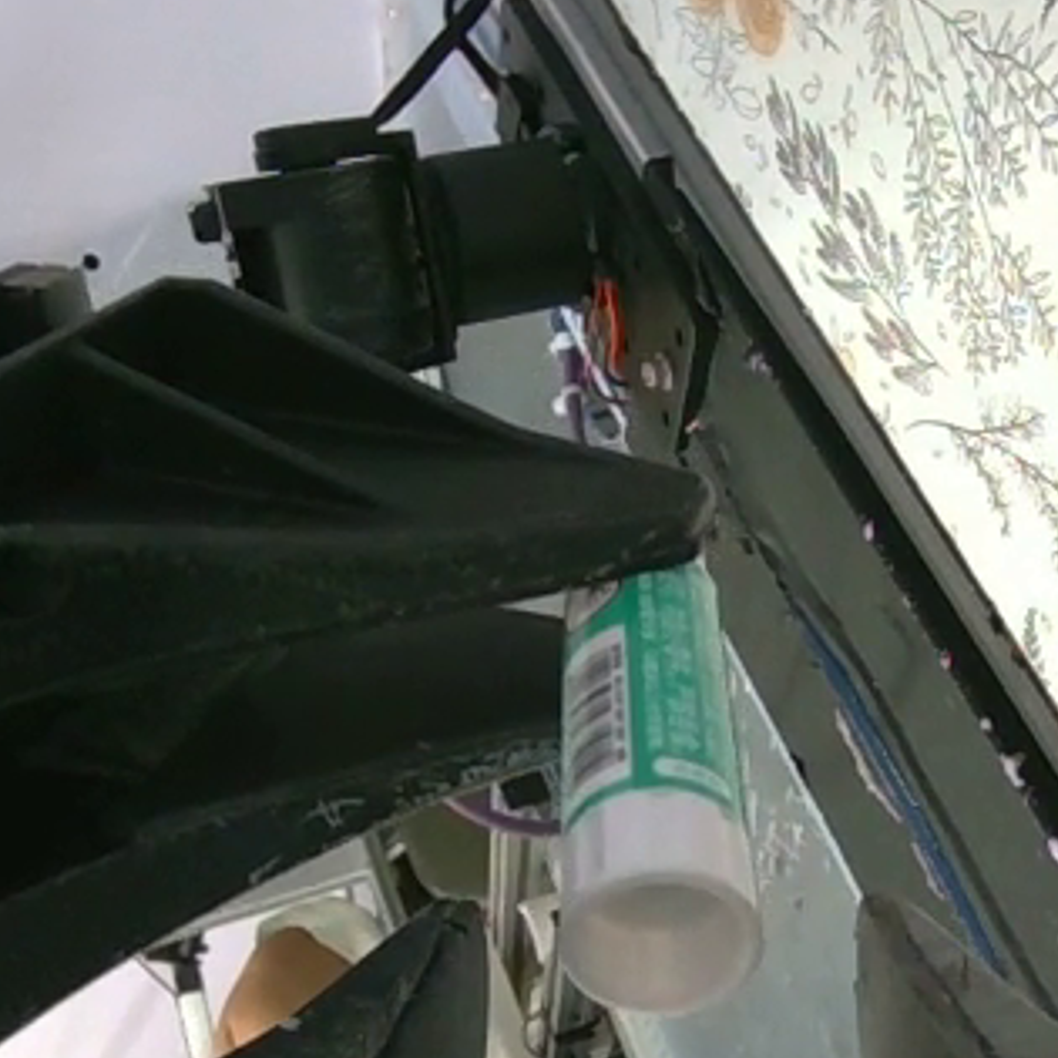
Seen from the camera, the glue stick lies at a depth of 5 inches.
